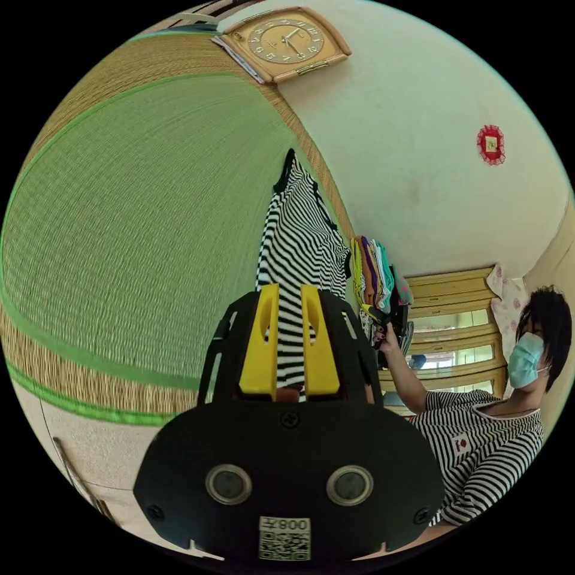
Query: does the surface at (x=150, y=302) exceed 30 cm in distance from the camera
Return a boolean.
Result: false
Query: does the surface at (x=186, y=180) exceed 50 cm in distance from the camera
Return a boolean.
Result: false
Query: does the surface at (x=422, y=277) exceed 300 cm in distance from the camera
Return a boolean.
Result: false
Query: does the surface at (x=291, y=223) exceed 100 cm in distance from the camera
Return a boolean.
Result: false
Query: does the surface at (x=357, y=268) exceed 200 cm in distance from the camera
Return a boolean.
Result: false
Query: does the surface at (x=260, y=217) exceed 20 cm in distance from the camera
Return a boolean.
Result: true
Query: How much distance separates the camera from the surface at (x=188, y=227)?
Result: The surface at (x=188, y=227) lies at roughly 19.6 cm from the camera.
